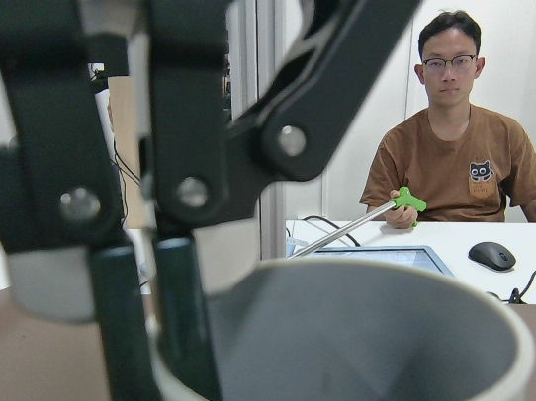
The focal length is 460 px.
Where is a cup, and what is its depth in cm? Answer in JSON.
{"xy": [362, 367], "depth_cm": 14.7}
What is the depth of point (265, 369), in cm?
14.5
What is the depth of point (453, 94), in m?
1.38
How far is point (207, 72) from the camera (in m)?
0.08
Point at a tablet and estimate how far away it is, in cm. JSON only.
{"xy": [413, 256], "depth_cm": 97.0}
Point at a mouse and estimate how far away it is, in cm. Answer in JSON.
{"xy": [494, 256], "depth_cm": 98.5}
